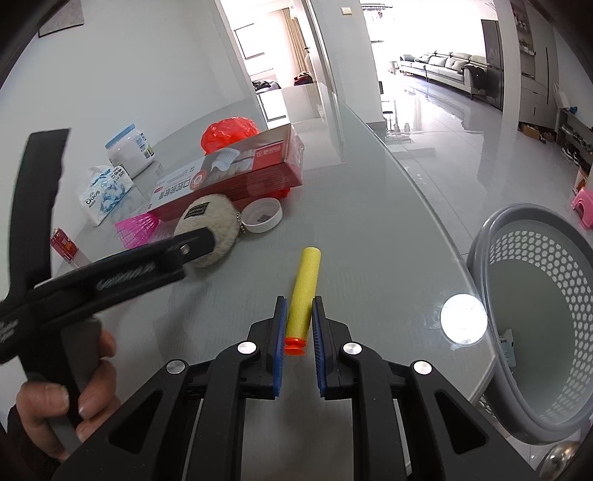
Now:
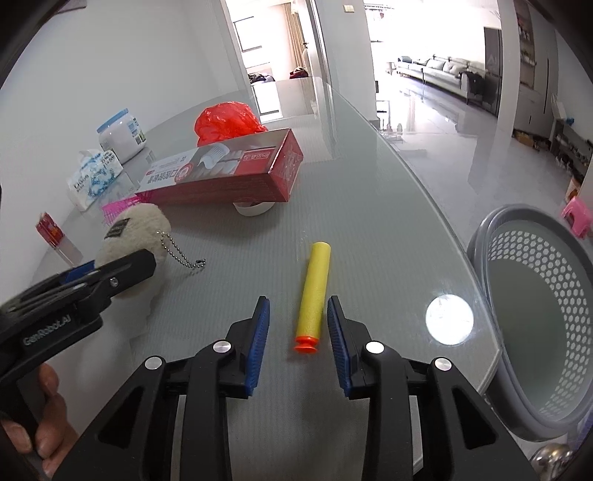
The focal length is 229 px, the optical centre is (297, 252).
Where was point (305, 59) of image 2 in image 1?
[308, 63]
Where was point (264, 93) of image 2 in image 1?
[270, 101]
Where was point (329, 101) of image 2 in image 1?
[331, 108]
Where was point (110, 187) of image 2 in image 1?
[121, 201]
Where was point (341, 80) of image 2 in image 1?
[345, 83]
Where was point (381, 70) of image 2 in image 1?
[385, 70]
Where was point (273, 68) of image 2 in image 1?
[277, 74]
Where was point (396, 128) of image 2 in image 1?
[404, 128]
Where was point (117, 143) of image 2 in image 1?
[126, 158]
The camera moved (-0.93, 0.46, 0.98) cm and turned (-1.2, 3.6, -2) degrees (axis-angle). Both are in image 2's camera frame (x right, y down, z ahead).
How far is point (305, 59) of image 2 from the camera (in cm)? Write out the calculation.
Same point in image 1: (308, 63)
Lens distortion: too large to triangulate
Depth ≈ 263.8 cm
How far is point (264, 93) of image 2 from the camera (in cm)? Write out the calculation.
Same point in image 1: (270, 101)
Lens distortion: too large to triangulate
Depth ≈ 62.7 cm
